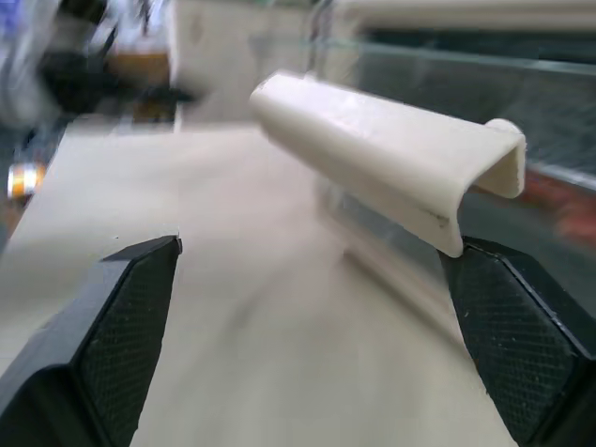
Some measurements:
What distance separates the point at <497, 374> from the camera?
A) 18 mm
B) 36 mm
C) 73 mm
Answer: C
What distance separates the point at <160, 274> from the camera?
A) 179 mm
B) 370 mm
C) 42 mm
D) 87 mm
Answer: D
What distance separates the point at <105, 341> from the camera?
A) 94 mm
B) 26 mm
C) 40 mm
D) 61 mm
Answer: D
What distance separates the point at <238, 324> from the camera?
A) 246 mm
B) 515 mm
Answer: A
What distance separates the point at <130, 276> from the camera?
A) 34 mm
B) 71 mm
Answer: B
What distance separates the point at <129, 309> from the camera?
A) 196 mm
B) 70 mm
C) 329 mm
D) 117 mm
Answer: B
